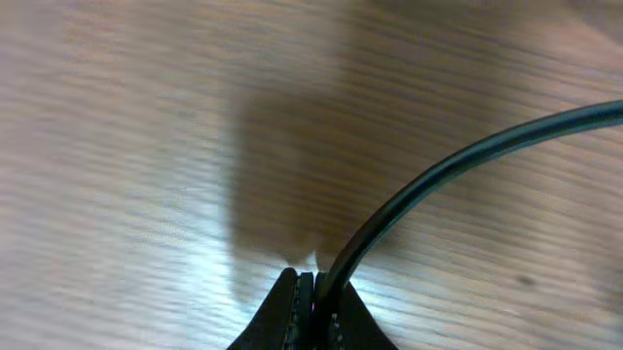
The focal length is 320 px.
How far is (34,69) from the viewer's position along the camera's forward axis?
0.10m

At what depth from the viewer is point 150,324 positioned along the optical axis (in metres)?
0.11

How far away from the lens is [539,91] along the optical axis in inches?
3.66

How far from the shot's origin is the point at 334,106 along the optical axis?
95mm

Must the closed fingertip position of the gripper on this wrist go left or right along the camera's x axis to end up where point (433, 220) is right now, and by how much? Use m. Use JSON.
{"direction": "right", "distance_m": 0.039}

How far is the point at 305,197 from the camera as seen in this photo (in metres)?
0.10

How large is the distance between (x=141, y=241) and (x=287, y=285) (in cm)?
5.7

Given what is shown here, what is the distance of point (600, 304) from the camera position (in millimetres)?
105

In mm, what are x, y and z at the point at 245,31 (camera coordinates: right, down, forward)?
(-20, -42, 92)

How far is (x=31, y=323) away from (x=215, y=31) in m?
0.12

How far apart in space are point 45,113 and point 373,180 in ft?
0.34

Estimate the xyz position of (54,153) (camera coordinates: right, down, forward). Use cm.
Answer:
(-8.3, -0.7, 10.0)

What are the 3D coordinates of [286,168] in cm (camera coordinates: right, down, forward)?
(-0.9, -0.2, 9.9)

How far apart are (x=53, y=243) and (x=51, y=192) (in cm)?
1.8

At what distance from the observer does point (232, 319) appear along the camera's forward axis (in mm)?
109

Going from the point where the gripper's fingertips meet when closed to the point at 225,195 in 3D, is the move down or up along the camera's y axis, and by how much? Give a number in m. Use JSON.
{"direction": "up", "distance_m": 0.027}

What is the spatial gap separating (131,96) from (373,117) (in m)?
0.07

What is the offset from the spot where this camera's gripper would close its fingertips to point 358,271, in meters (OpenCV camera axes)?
(0.016, -0.002, 0.010)

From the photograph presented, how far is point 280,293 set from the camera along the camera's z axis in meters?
0.08

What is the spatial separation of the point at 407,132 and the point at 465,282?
54 millimetres

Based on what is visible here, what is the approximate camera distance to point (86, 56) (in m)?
0.09

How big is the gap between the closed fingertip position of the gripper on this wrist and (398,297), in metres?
0.03
